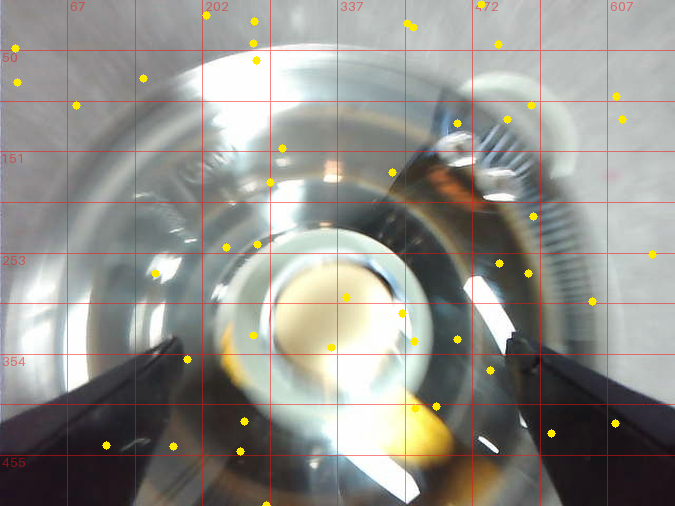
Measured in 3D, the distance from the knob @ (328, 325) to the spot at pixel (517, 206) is 123 millimetres.
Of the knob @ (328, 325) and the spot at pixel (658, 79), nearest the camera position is the knob @ (328, 325).
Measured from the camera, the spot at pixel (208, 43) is 367 millimetres away.
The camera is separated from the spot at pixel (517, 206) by 227 millimetres.
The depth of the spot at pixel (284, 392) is 172 millimetres.
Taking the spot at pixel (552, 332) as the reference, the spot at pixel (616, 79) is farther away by 163 millimetres.
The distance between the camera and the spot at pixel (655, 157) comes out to 381 millimetres.
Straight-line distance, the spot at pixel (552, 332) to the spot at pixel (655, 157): 242 millimetres.
